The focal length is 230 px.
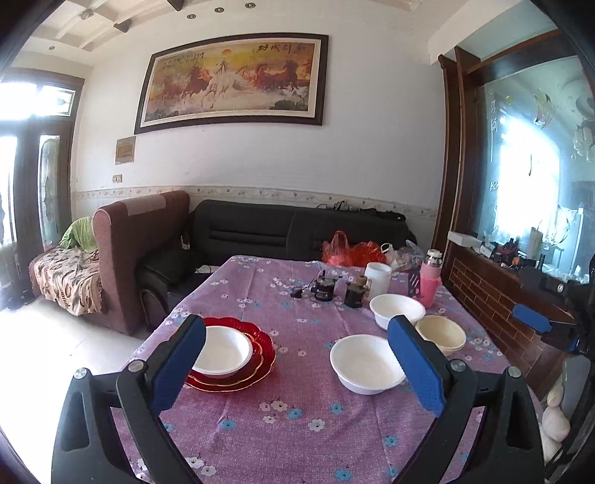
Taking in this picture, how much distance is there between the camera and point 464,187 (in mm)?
1331

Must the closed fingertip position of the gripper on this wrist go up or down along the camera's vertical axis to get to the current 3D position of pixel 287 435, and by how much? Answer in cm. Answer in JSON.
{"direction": "down", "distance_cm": 24.0}

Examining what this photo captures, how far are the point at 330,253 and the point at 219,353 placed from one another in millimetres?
1125

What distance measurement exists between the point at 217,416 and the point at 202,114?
2.193m

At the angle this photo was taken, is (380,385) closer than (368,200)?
Yes

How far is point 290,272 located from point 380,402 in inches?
22.79

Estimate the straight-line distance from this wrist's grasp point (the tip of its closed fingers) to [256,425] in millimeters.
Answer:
276

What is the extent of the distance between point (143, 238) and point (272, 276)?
109.9 centimetres

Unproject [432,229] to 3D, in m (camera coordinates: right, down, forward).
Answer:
(1.302, -0.202, 1.927)

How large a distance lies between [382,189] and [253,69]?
160.7 centimetres

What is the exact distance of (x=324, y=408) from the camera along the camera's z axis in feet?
1.034

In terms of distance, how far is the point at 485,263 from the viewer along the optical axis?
3.289 ft

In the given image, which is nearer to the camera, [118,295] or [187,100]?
[118,295]

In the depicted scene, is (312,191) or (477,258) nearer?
(477,258)

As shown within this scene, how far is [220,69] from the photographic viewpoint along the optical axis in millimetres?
1548

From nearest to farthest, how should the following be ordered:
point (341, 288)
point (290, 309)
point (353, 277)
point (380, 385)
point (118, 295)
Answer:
point (380, 385) < point (290, 309) < point (341, 288) < point (353, 277) < point (118, 295)

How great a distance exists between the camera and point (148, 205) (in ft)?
4.334

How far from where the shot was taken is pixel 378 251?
1427 mm

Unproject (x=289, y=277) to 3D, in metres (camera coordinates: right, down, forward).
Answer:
(-0.027, 0.092, 0.803)

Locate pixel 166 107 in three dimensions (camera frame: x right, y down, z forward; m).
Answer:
(-1.296, -1.416, 1.653)

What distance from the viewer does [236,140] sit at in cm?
178.2

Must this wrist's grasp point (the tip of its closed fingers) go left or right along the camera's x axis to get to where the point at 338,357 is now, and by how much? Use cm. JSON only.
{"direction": "right", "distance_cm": 7.7}

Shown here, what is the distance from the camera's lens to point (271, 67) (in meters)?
1.548

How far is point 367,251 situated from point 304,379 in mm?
1176

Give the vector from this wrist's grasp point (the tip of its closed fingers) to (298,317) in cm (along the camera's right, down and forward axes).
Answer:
(0.2, 13.9, 44.7)

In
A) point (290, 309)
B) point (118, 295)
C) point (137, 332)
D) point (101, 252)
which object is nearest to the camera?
point (290, 309)

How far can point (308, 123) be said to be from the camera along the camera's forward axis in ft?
5.619
